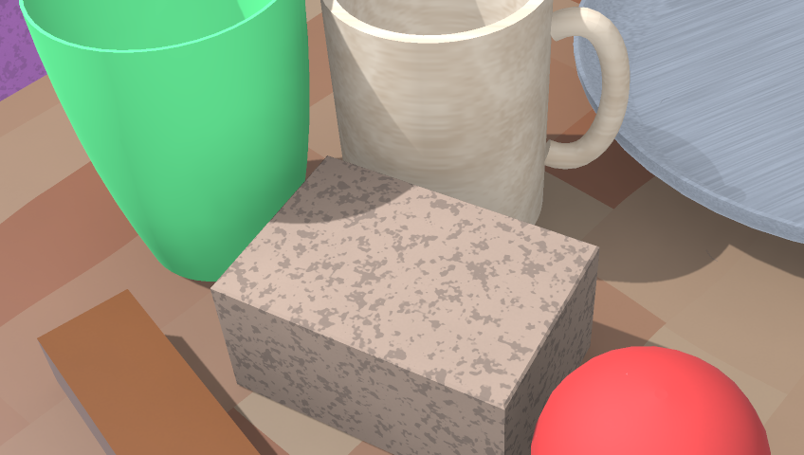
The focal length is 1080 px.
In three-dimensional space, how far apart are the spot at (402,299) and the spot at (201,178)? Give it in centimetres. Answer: 8.2
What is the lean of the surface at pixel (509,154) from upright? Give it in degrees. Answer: 0
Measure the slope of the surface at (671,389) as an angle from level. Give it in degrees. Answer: 9
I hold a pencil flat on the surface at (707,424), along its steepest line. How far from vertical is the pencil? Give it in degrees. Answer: 67
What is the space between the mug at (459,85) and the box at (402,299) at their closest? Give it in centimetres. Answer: 0.7
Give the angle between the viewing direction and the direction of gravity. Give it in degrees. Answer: 45
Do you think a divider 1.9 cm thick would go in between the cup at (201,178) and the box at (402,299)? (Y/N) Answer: N
